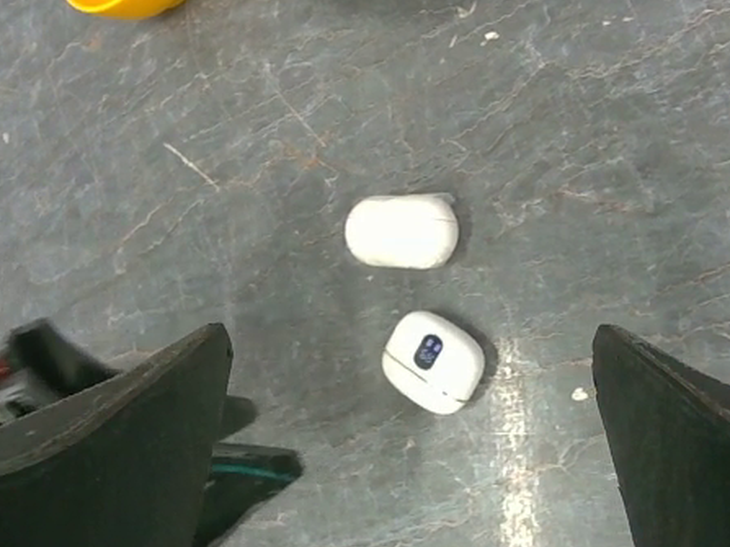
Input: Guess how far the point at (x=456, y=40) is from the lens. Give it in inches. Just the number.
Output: 14.4
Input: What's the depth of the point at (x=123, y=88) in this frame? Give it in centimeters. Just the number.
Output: 51.2
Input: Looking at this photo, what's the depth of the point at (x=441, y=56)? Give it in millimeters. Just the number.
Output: 370
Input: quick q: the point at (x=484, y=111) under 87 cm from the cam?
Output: Yes.
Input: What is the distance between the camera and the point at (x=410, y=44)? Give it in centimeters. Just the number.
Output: 38.1
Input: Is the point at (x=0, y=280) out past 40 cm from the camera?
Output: Yes.
